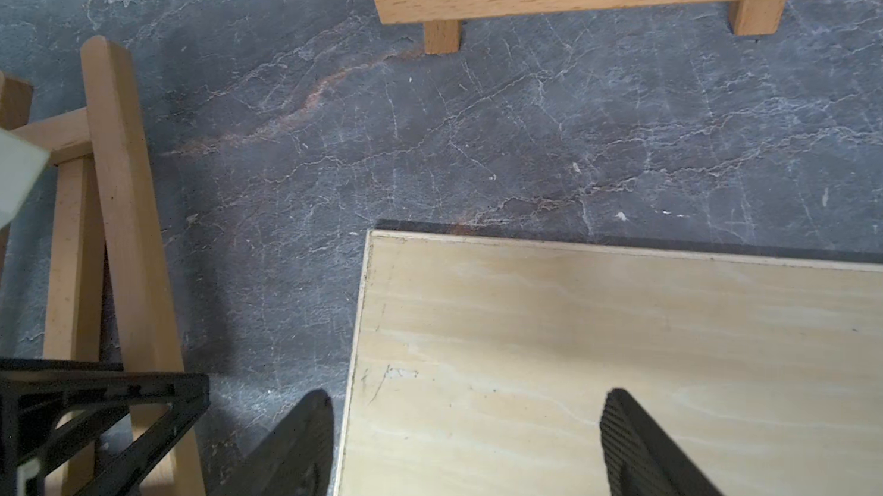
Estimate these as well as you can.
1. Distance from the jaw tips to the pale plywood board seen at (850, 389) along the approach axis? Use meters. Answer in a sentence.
The remaining forward travel before the fingers are even with the pale plywood board seen at (850, 389) is 0.050 m.
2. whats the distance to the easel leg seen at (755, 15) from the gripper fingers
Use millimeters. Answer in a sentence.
The gap from the gripper tips to the easel leg seen at (755, 15) is around 222 mm.
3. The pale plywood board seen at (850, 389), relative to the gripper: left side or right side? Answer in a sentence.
With respect to the fingers, the pale plywood board seen at (850, 389) is located on the right.
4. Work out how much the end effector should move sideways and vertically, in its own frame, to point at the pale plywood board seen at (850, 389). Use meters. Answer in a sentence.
The sideways and vertical offset from the gripper's axis to the pale plywood board seen at (850, 389) is 0.153 m right and 0.050 m down.
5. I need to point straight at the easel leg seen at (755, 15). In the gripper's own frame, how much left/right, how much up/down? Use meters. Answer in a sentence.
In the tool frame, pointing the fingers straight at the easel leg seen at (755, 15) calls for a shift of 0.141 m right and 0.074 m up.
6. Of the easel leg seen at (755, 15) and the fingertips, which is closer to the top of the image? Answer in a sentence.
The easel leg seen at (755, 15) is nearer the top of the image than the fingertips.
